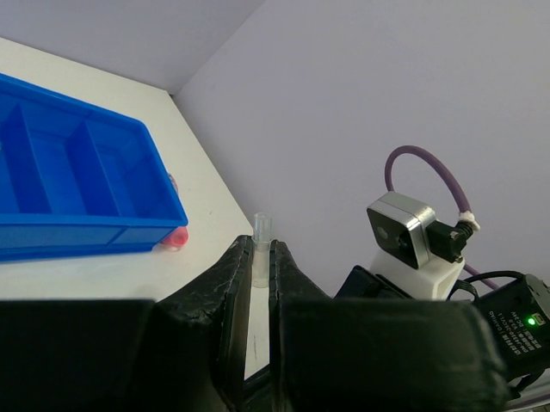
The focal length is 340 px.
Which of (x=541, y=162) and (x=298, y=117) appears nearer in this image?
(x=541, y=162)

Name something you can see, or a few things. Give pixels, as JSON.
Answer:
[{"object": "small clear cap", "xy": [262, 225]}]

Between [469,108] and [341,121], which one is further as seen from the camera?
[341,121]

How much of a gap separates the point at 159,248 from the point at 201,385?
0.504 metres

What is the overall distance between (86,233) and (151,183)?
153 millimetres

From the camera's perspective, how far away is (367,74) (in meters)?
0.716

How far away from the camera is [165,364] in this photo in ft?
0.127

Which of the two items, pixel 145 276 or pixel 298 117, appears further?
pixel 298 117

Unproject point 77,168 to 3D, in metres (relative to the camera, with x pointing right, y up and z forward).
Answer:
(-0.279, 0.053, 0.473)

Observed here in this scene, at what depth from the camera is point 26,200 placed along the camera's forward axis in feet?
1.236

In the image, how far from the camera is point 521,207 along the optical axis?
0.626 m

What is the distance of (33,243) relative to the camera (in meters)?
0.348

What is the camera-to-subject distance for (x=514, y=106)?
0.615m

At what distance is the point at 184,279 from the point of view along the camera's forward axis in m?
0.532

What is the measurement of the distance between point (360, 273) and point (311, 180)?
0.562 metres

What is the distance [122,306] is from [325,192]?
2.464 feet

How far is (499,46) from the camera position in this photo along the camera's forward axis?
617 millimetres

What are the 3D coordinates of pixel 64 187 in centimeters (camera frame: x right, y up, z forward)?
(-28.3, 2.4, 45.0)
